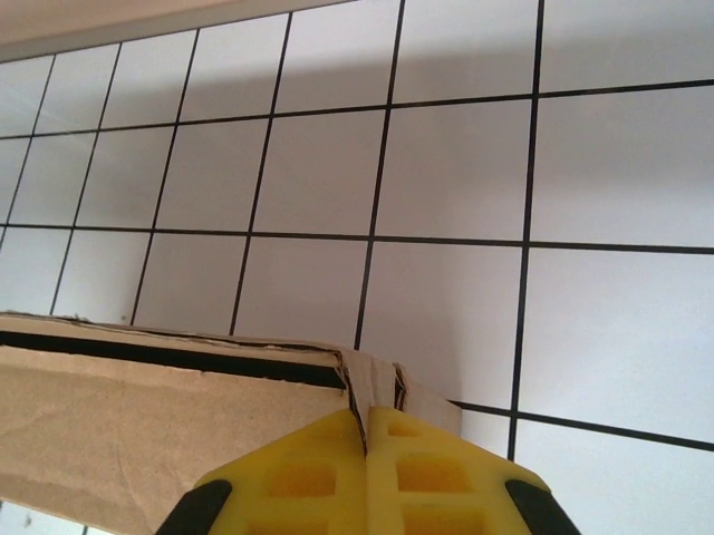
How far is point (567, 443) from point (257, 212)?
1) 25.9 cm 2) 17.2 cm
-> 1
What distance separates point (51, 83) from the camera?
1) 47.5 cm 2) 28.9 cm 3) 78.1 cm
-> 1
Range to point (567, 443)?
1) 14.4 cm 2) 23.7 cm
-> 2
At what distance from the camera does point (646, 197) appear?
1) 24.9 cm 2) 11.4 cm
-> 1
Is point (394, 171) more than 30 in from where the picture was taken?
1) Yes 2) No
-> 2
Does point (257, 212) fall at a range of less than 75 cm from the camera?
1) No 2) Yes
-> 2
